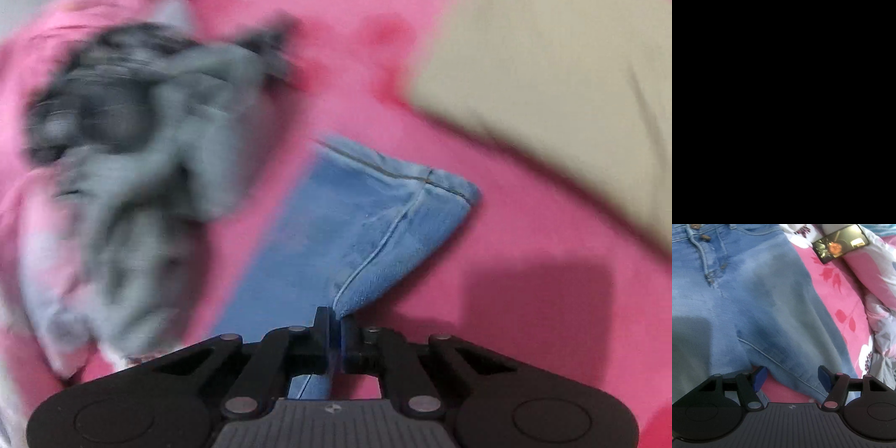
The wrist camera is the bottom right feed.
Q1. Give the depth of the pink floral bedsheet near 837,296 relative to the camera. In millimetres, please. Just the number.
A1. 307

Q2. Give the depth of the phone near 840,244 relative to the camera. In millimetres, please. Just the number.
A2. 248

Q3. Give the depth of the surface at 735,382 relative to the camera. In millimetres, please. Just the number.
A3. 86

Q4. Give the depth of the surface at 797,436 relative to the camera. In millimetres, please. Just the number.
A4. 40

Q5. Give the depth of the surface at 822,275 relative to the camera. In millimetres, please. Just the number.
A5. 284

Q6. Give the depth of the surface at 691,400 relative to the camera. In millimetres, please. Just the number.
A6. 54

